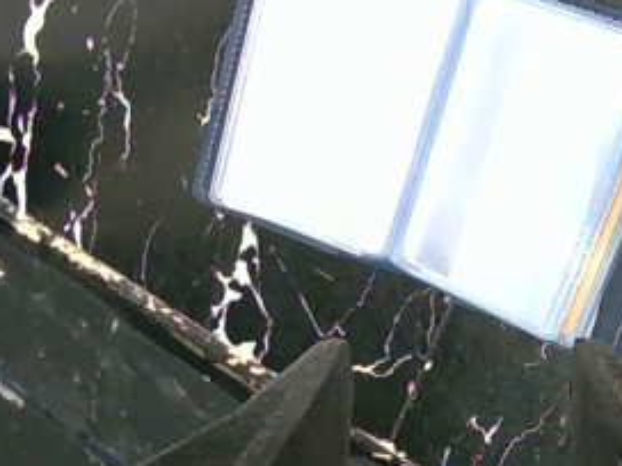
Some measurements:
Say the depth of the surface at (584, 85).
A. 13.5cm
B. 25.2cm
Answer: B
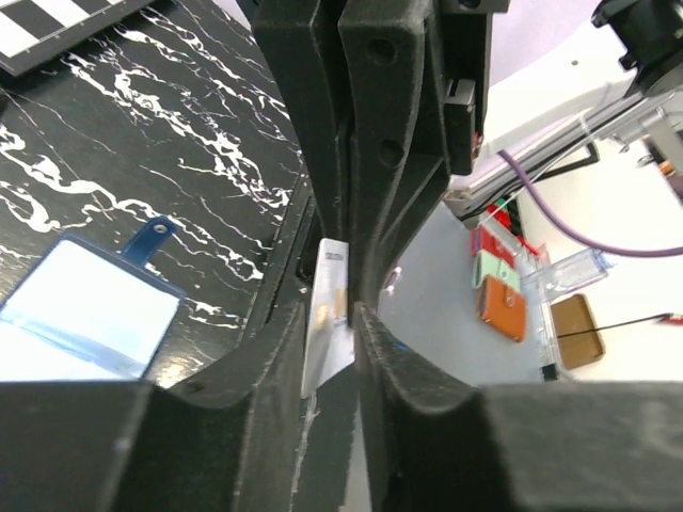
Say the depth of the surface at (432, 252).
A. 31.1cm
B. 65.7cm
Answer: B
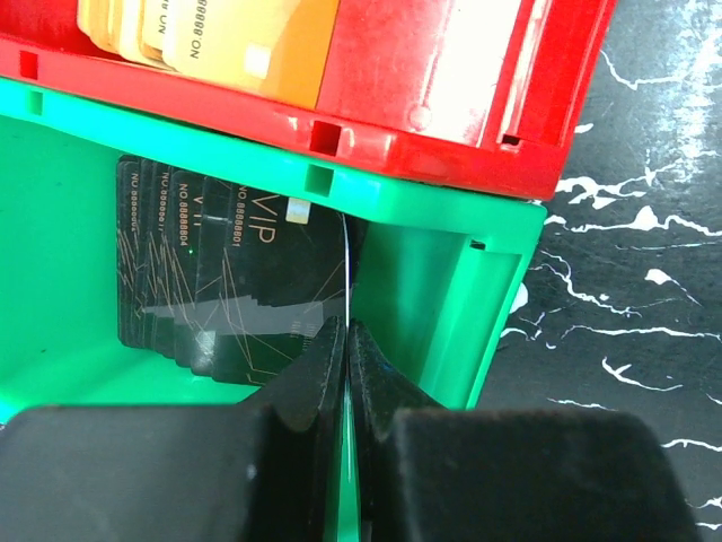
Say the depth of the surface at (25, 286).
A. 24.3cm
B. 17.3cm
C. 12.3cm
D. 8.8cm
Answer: B
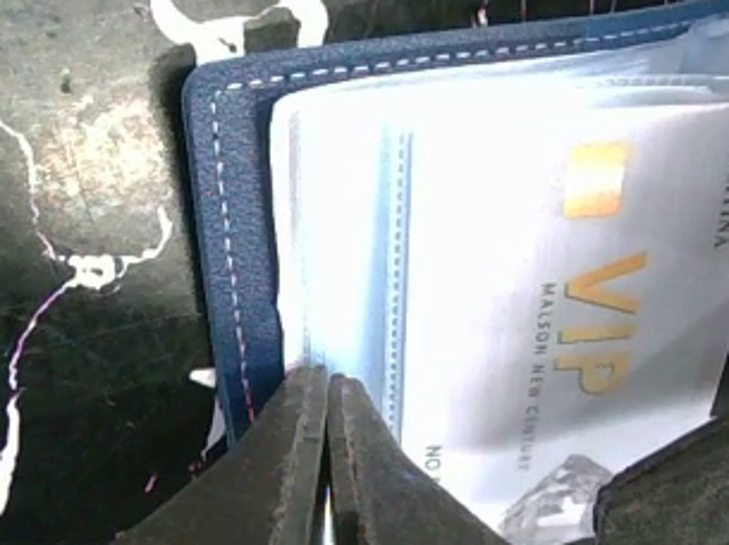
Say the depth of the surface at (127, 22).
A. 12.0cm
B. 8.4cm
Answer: A
